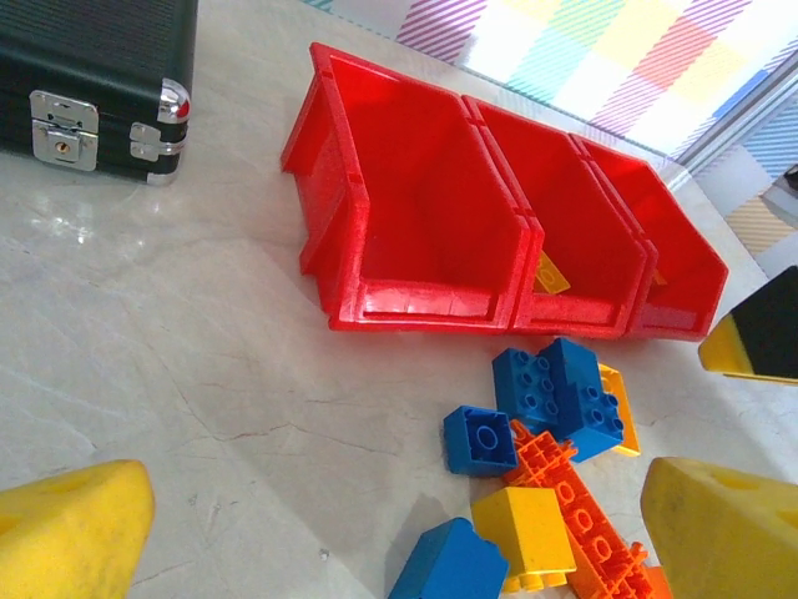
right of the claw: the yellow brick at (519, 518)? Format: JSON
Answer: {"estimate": true}
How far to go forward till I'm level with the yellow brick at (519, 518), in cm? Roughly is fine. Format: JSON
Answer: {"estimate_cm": 10}
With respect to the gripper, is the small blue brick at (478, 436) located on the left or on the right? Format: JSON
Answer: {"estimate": "right"}
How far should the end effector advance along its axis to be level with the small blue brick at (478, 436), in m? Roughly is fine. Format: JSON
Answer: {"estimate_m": 0.14}
